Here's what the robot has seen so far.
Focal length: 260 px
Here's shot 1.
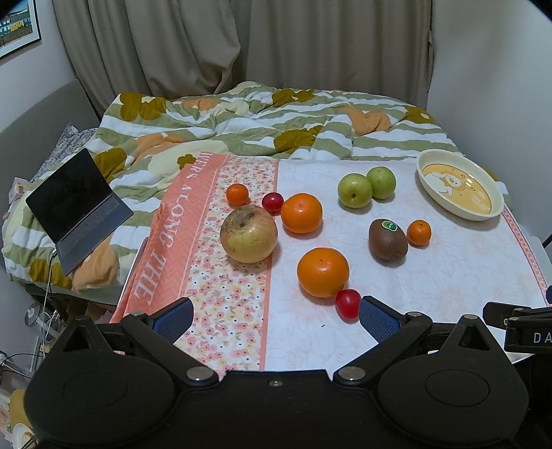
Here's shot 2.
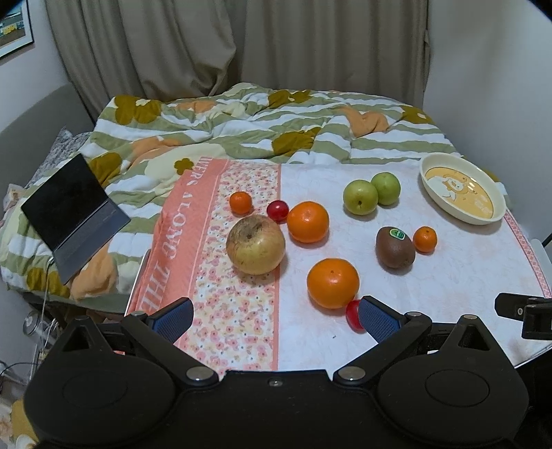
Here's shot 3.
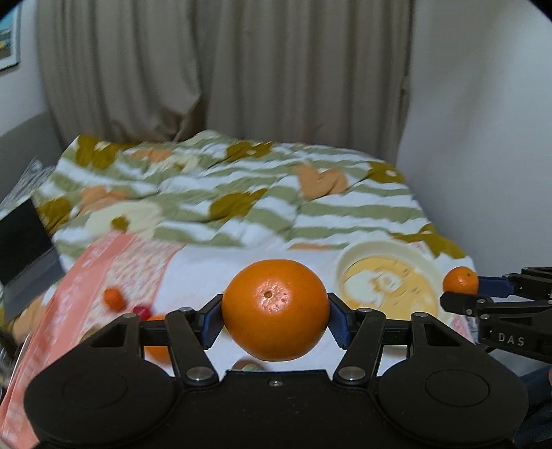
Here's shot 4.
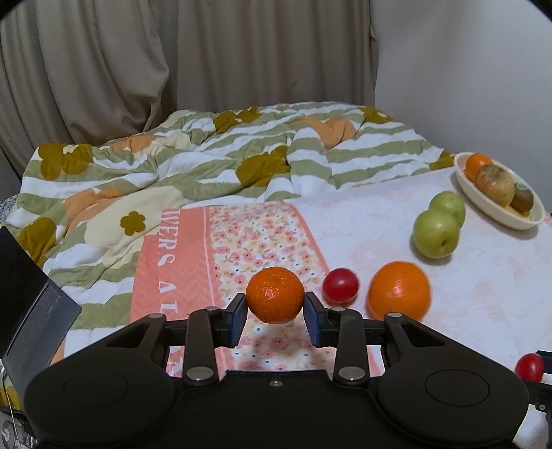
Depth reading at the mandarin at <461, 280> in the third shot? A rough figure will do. about 184 mm
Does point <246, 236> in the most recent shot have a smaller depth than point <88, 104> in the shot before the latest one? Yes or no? yes
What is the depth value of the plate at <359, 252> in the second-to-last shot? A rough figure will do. about 409 mm
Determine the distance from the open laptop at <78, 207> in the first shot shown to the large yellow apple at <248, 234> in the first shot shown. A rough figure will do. about 787 mm
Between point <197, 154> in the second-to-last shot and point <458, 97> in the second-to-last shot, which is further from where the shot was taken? point <197, 154> in the second-to-last shot
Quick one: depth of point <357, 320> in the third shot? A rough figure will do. about 109 mm
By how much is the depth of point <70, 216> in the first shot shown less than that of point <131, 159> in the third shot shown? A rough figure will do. 260 mm
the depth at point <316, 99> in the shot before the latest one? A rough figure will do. about 1252 mm
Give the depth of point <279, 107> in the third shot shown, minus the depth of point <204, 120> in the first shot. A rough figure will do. 318 mm
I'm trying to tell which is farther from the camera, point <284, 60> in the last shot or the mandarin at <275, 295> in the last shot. point <284, 60> in the last shot
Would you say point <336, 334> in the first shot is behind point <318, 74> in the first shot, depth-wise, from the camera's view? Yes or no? no
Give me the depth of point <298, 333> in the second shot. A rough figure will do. about 277 mm
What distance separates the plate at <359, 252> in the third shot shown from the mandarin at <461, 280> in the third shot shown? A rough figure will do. about 228 mm
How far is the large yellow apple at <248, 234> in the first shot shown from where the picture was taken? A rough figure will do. about 296 mm
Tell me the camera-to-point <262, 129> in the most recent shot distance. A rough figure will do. about 933 mm
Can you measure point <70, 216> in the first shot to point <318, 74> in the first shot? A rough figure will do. about 1459 mm
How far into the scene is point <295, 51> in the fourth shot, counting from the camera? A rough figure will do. about 1097 mm
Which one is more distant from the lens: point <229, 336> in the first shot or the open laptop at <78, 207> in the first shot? the open laptop at <78, 207> in the first shot
